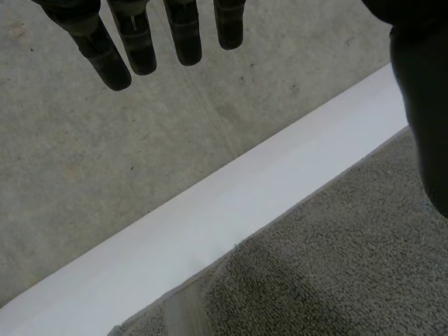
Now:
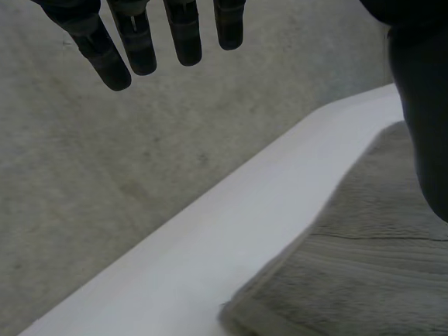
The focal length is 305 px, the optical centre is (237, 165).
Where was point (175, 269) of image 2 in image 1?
[275, 181]
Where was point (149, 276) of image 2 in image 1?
[248, 186]
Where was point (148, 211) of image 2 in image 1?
[239, 134]
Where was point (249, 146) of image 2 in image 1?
[340, 81]
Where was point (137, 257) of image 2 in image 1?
[231, 172]
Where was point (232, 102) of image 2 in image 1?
[327, 32]
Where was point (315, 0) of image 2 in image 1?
out of view
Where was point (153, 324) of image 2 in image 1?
[264, 218]
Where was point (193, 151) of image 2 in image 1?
[285, 80]
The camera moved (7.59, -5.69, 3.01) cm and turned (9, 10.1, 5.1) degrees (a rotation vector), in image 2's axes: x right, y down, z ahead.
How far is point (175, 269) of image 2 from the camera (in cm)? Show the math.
Match in image 1: (275, 181)
Lens distortion: small
Corrected for the turn = (275, 181) rotated by (-9, -10.1, -5.1) degrees = (225, 229)
Shift in x = 225 − 175 = 50 px
Pixels from centre = 225 − 237 = -12 px
Depth = (focal length × move right − pixels from centre × move ahead) / shift = (305 × 7.59 − (-12) × 3.01) / 50 = (2314.95 − (-36.12)) / 50 = 2351.07 / 50 = 47.0 cm
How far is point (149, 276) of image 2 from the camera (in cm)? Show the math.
Match in image 1: (248, 186)
Lens distortion: small
Corrected for the turn = (248, 186) rotated by (-9, -10.1, -5.1) degrees = (198, 237)
Shift in x = 198 − 149 = 49 px
Pixels from centre = 198 − 237 = -39 px
Depth = (focal length × move right − pixels from centre × move ahead) / shift = (305 × 7.59 − (-39) × 3.01) / 49 = (2314.95 − (-117.39)) / 49 = 2432.34 / 49 = 49.6 cm
